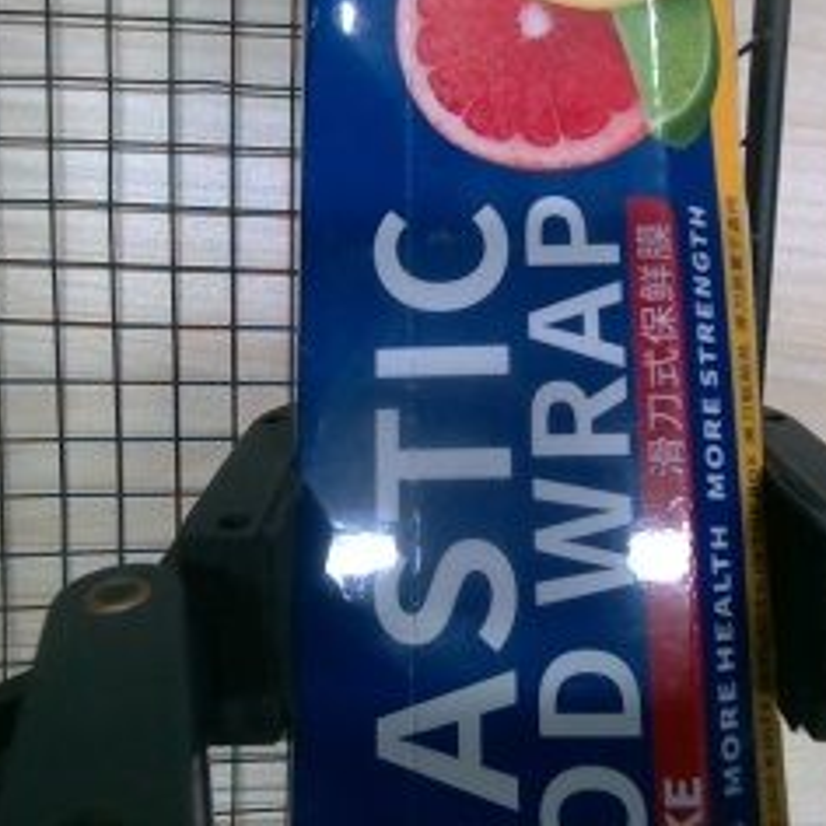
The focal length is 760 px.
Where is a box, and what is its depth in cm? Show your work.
Pixel: (533, 677)
Edges: (299, 406), (757, 406)
Apparent span = 757 - 299 = 458 px
Actual span ≈ 4.8 cm
Depth = focal length × actual span / apparent span = 760 × 4.8 / 458 = 8.0 cm
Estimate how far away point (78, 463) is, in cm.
17.4
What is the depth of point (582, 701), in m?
0.07
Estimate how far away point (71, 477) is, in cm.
17.4
